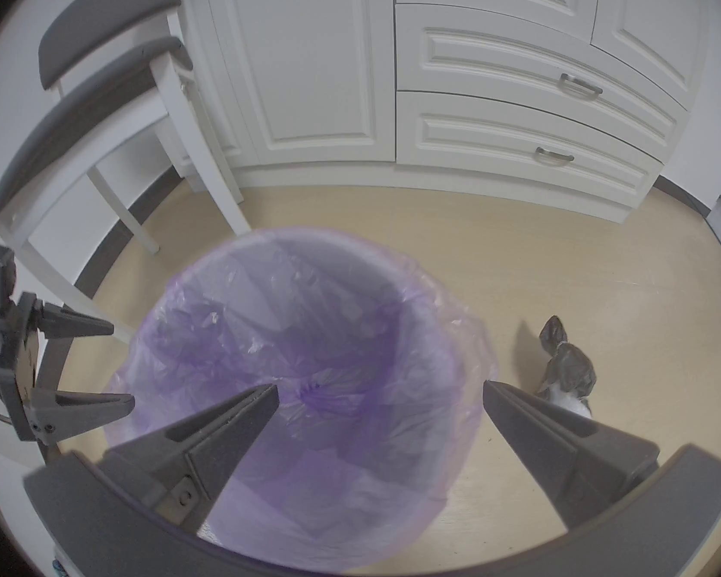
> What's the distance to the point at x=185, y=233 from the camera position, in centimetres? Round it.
I'd say 60 centimetres.
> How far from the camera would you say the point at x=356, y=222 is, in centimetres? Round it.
It's roughly 53 centimetres from the lens.
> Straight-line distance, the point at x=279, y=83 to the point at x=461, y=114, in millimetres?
roughly 418 millimetres
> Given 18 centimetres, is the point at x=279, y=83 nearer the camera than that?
no
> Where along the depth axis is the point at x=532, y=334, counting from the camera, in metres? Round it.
Roughly 0.33 metres from the viewpoint.
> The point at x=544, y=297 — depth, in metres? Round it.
Somewhere near 0.37 metres.
